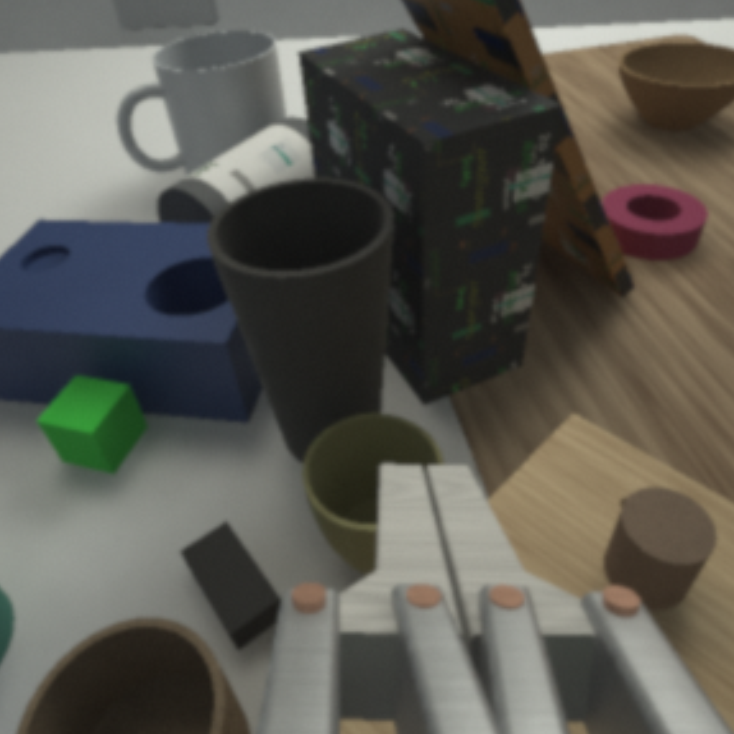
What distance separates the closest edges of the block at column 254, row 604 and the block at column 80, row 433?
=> 6.6 cm
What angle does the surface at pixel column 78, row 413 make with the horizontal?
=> 0 degrees
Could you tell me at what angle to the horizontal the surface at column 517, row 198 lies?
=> 90 degrees
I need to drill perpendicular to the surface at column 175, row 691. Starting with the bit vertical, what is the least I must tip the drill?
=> 0 degrees
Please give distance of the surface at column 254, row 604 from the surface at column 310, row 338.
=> 9.7 cm
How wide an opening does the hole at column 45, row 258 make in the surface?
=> 2.6 cm
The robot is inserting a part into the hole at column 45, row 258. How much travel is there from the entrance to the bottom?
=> 0.5 cm
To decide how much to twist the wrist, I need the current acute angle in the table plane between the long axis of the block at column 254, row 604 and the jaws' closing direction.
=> 53 degrees
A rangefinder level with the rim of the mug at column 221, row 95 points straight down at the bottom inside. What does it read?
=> 9.0 cm
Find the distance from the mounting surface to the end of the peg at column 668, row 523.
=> 2.5 cm
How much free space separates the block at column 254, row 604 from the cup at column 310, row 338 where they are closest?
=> 4.4 cm
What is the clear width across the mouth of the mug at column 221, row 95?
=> 8.8 cm
